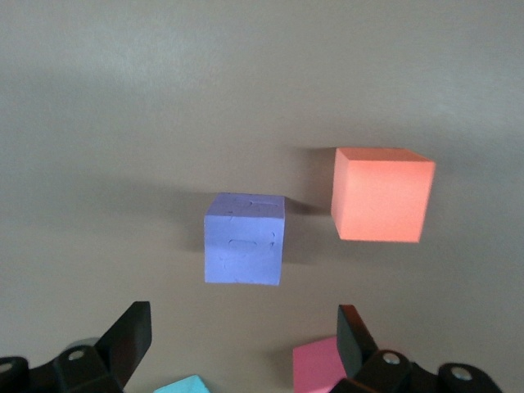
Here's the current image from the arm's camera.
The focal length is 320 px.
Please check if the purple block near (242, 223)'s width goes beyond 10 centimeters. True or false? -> false
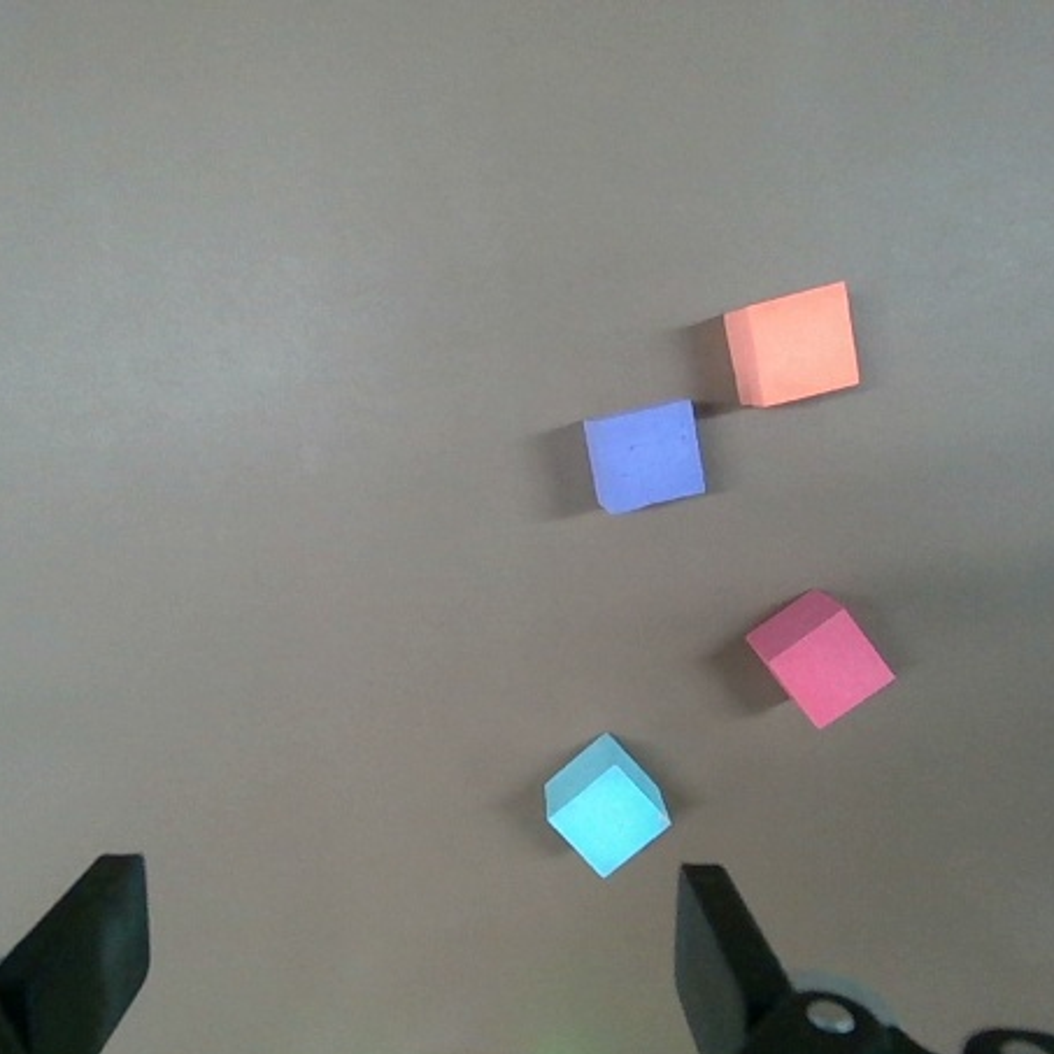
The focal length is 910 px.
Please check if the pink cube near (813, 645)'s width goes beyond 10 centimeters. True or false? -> false
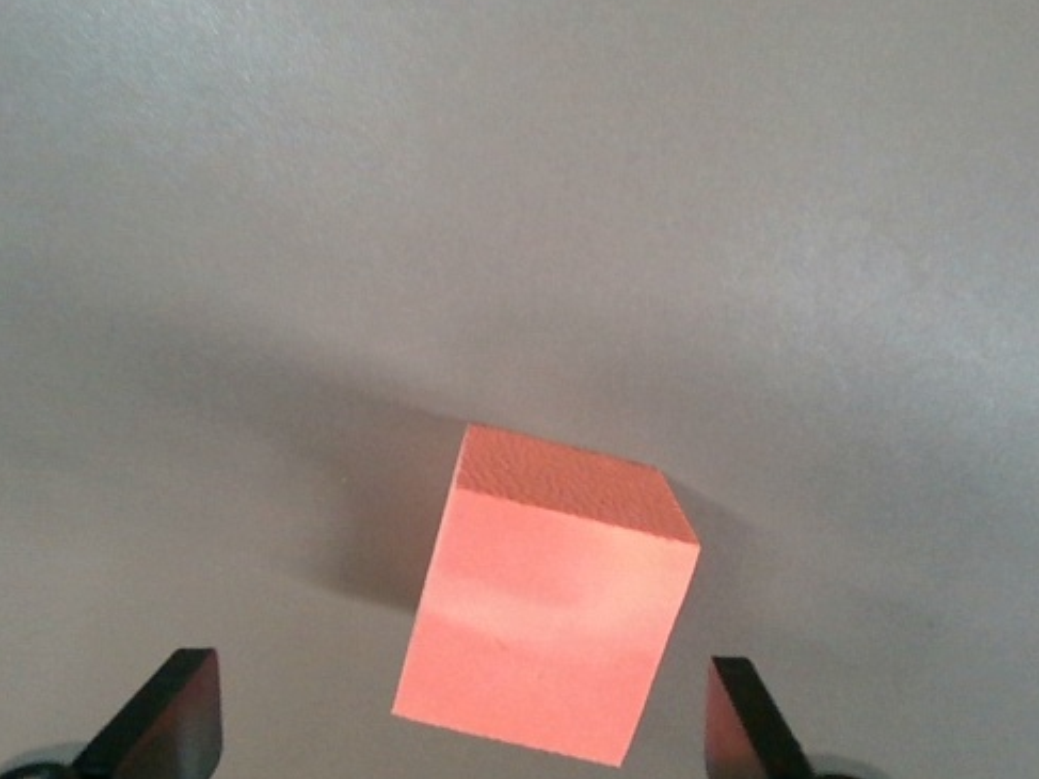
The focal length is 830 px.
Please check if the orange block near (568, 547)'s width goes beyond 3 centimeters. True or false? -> true
